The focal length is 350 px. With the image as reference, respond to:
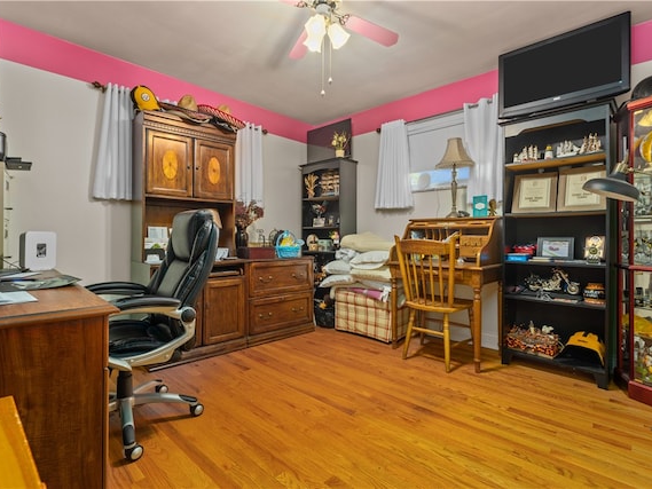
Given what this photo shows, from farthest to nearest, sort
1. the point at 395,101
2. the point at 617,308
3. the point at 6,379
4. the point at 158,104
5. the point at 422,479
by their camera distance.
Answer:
the point at 395,101, the point at 158,104, the point at 617,308, the point at 422,479, the point at 6,379

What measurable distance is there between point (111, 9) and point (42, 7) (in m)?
0.45

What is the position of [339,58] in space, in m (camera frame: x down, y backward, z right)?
(-1.58, -3.00, 0.12)

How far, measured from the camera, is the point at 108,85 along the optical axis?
3011 mm

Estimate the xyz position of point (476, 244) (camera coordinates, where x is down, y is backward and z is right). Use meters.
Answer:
(0.00, -2.91, 1.25)

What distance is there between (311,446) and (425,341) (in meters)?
1.99

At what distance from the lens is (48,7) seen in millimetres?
2398

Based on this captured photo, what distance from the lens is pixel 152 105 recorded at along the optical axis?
301 cm

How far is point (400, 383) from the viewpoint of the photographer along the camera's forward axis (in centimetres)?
241

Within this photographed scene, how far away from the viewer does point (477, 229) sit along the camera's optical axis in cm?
314

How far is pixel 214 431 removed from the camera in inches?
72.0

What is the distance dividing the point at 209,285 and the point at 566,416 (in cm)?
263

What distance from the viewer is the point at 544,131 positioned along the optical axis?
2858 millimetres

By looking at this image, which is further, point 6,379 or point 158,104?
point 158,104

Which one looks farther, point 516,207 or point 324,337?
point 324,337

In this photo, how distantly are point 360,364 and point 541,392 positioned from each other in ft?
4.05

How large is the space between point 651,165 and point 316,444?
101 inches

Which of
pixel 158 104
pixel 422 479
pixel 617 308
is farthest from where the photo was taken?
pixel 158 104

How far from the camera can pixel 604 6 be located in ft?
7.45

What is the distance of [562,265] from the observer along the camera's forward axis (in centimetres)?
254

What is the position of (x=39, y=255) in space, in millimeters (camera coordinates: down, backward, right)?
(83, -2583, -2060)

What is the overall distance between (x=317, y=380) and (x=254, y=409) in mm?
534

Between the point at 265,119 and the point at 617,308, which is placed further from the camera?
the point at 265,119
